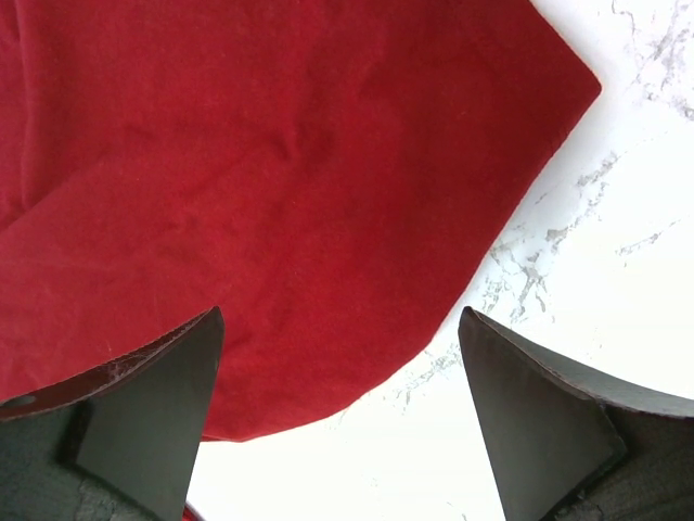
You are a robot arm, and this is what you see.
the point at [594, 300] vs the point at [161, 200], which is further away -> the point at [161, 200]
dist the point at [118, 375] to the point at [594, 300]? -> 17.9 centimetres
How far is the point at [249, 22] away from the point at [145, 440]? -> 17.2 centimetres
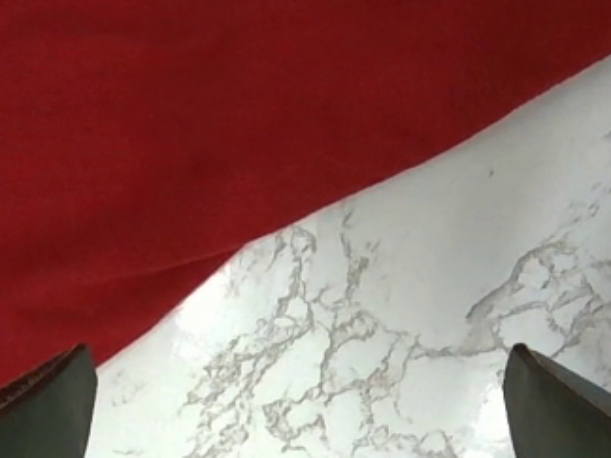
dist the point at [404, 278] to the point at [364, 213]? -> 2.1 centimetres
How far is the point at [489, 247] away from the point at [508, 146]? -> 2.8 centimetres
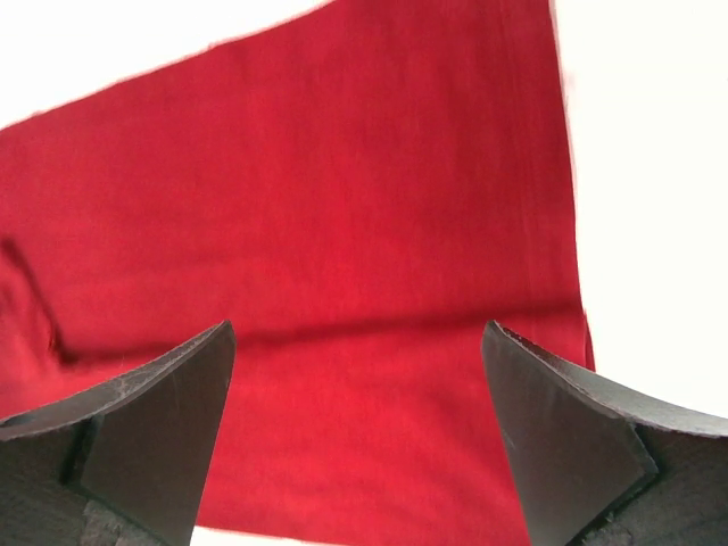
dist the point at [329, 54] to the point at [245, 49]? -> 5.0 centimetres
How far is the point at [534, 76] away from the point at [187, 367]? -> 18.9 centimetres
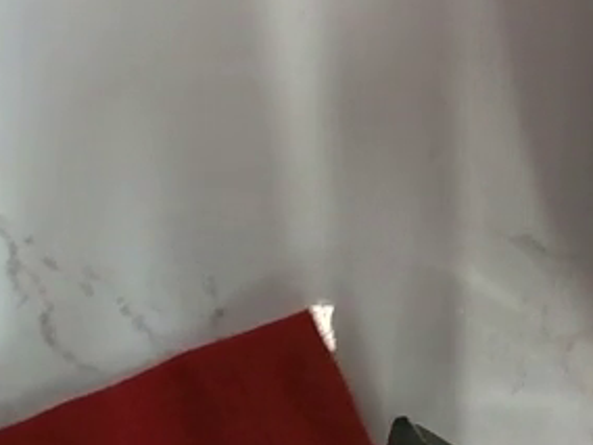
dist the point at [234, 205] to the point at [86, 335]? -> 3.7 centimetres
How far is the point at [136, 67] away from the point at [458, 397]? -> 8.5 centimetres
